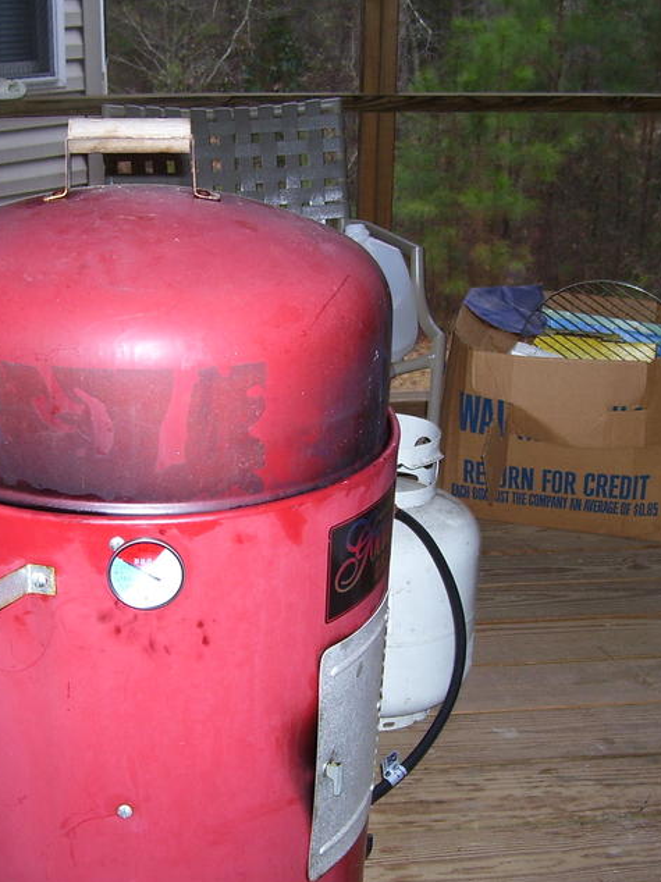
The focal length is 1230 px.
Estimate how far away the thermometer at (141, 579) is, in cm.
87.0
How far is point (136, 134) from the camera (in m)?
0.968
